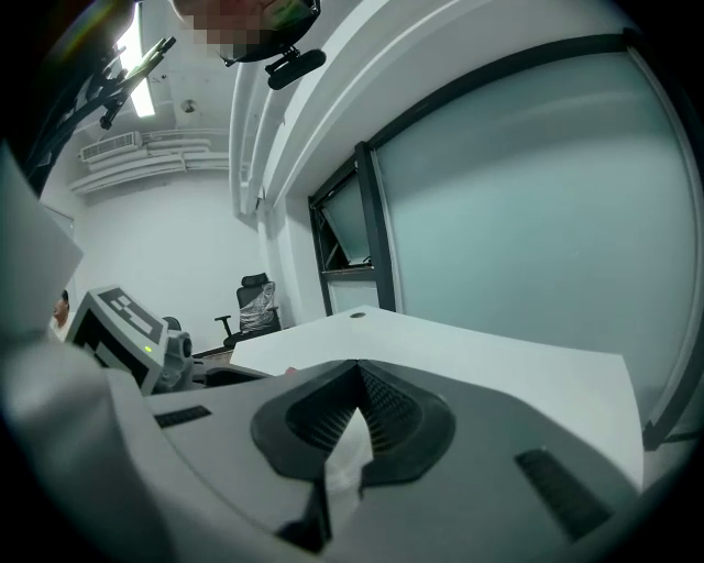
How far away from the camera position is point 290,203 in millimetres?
1559

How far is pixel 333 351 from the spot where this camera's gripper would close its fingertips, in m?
0.37

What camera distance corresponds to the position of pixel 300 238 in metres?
1.65

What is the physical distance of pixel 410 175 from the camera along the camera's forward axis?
815 millimetres

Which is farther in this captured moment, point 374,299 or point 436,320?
point 374,299

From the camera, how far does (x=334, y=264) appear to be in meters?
1.84

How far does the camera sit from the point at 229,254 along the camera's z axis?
2.04m

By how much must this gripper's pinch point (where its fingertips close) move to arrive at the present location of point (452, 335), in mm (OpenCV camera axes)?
(275, 95, 296)

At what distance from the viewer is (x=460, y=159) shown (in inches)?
23.24

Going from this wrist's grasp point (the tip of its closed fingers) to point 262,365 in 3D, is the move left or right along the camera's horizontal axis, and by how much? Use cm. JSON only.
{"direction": "left", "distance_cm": 25.1}

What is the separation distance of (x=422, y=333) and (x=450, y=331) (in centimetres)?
8.0

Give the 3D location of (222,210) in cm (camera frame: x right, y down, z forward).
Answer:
(-189.4, -102.6, 193.3)

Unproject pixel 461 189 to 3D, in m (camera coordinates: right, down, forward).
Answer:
(0.495, -0.424, 0.632)

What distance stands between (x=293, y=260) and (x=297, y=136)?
1097 mm

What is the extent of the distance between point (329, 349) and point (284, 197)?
1642mm

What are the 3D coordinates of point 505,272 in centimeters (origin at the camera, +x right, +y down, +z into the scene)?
(64.2, -4.0, 56.2)

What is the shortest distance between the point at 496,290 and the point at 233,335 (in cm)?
230.6

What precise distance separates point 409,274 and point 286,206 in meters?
1.37

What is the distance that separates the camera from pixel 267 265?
6.599 feet

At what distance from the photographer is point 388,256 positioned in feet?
3.37

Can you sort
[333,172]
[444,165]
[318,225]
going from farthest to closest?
[318,225], [333,172], [444,165]

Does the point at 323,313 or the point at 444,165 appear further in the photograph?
the point at 323,313

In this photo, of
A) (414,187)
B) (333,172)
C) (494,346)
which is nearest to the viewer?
(494,346)

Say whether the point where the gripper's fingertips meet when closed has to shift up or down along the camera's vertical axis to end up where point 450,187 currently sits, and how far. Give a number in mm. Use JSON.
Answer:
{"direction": "up", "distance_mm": 504}

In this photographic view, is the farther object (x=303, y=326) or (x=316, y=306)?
(x=316, y=306)

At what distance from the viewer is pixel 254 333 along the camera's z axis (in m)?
1.74

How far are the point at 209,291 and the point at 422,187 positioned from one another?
2.73 metres
